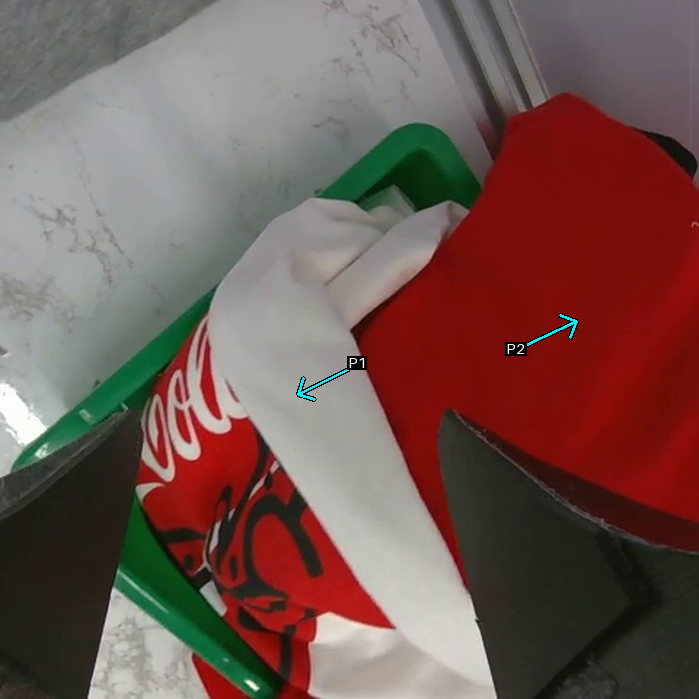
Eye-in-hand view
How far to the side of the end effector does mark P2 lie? 91 millimeters right
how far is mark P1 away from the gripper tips ~32 millimeters
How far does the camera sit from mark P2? ~179 millimeters
